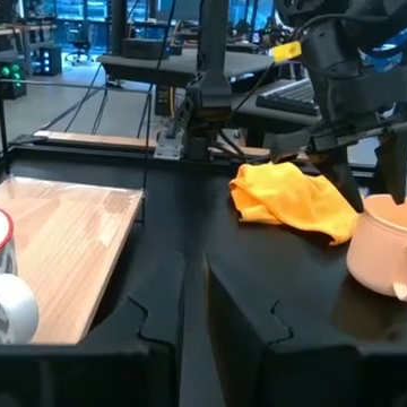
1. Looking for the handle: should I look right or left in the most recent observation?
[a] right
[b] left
[b]
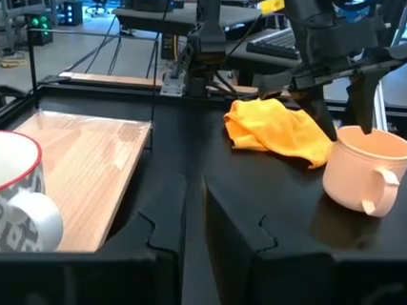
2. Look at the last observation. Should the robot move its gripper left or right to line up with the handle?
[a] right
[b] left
[b]
